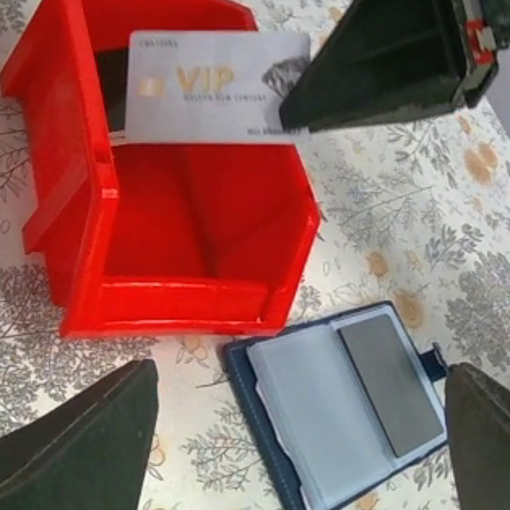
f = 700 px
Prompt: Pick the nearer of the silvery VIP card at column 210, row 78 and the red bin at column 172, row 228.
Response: the silvery VIP card

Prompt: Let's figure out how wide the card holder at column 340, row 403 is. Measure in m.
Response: 0.100 m

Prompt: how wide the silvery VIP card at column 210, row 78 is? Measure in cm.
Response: 5.3 cm

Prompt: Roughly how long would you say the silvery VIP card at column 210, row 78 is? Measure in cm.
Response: 7.6 cm

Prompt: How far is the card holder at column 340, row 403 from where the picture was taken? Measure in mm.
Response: 401 mm

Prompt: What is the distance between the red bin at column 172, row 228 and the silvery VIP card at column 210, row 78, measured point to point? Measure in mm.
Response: 94 mm

